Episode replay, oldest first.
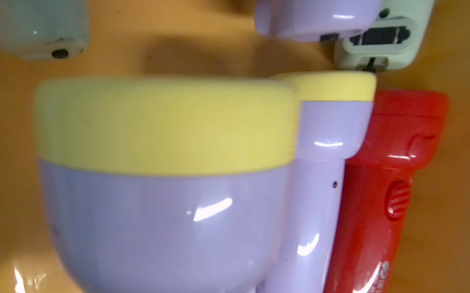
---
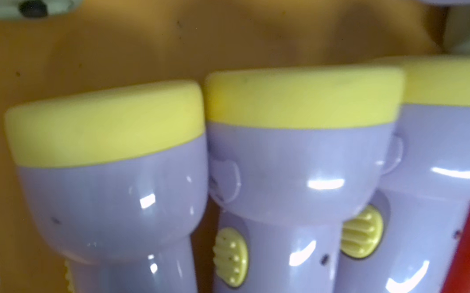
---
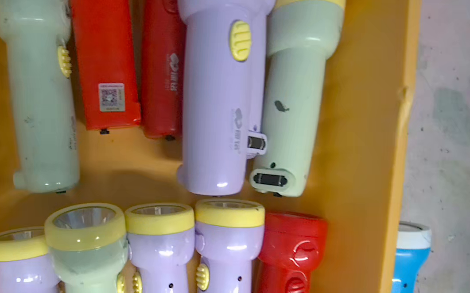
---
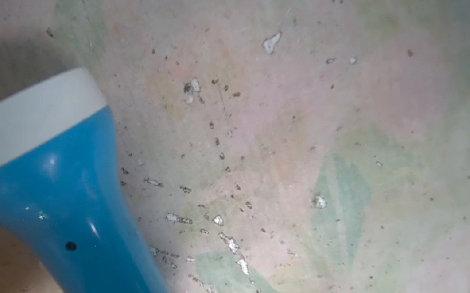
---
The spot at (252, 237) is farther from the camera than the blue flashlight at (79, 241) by 61 millimetres.
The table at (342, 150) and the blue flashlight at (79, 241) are 107 millimetres apart.
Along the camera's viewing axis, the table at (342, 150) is 136 millimetres out.
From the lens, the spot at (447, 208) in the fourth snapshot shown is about 155 millimetres away.
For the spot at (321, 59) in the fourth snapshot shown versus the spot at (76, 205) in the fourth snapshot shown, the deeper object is the spot at (321, 59) in the fourth snapshot shown.
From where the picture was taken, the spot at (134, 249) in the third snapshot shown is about 166 millimetres away.
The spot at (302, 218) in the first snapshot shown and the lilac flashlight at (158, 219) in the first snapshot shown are 107 millimetres apart.
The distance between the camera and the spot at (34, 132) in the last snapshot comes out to 60 millimetres.
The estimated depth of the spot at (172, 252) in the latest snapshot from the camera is 121 millimetres.
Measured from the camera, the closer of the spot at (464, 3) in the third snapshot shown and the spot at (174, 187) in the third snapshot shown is the spot at (174, 187) in the third snapshot shown.
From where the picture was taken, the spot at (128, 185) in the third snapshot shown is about 202 millimetres away.
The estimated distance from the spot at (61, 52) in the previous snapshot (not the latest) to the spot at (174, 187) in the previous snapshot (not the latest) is 110 millimetres.
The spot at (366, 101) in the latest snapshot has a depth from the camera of 135 millimetres.
